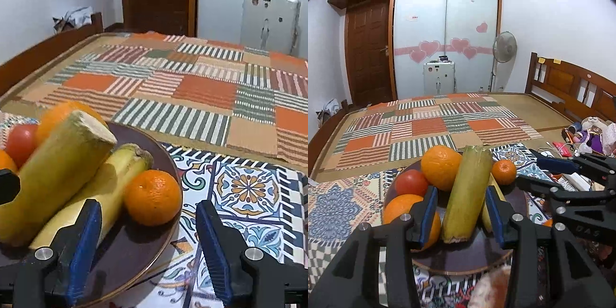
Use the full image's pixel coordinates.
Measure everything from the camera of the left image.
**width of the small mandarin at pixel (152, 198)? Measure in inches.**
Around 1.5 inches.

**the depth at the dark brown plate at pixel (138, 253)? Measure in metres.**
Around 0.149 metres.

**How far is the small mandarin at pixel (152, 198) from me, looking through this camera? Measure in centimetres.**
Around 15.0 centimetres.

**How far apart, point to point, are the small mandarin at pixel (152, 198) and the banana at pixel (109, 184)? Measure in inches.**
Around 1.3 inches.

